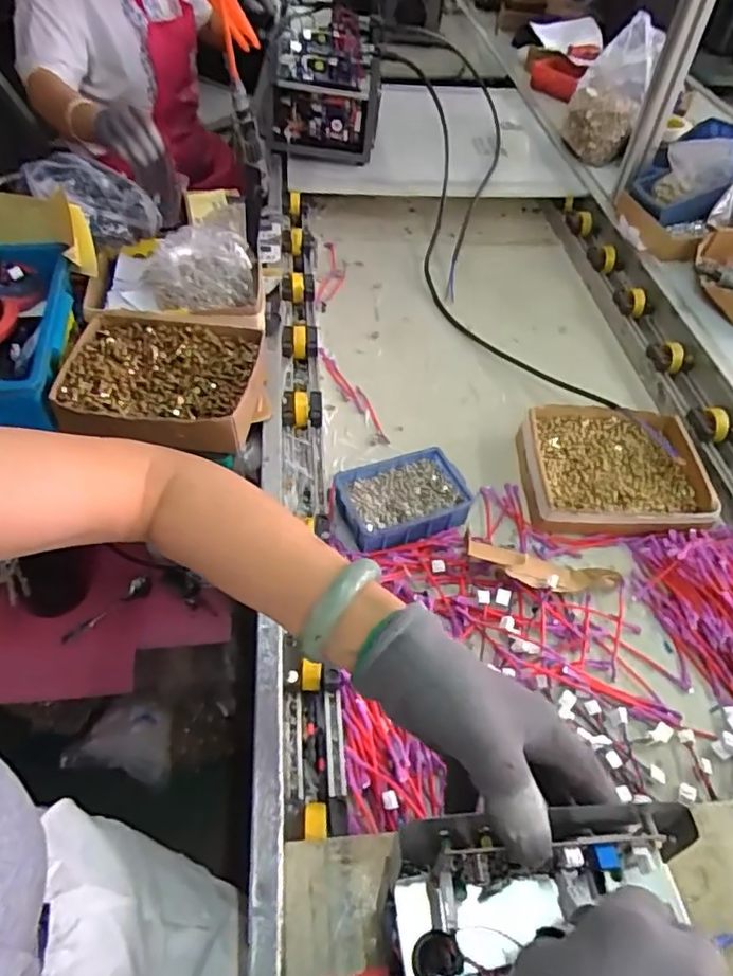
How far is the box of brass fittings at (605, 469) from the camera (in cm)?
81.3
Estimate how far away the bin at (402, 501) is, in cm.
75.3
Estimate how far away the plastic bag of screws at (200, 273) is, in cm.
83.7
